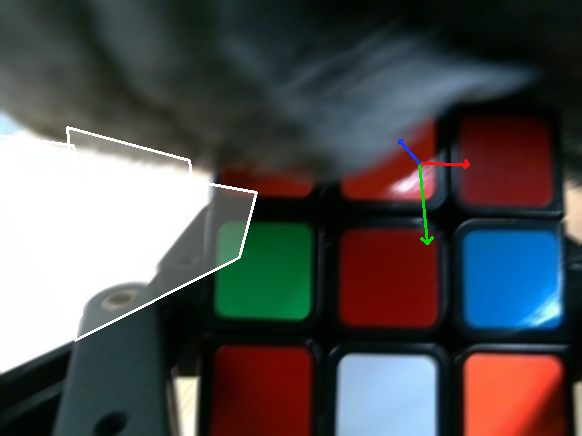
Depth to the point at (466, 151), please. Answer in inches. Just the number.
2.8
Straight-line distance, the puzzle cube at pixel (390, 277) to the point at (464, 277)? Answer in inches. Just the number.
0.5
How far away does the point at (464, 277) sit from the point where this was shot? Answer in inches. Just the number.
2.7
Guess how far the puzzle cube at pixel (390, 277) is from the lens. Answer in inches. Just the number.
2.7
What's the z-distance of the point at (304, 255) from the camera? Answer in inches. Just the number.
2.8
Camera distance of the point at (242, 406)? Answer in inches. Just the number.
2.7
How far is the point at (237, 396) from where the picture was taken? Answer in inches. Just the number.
2.7
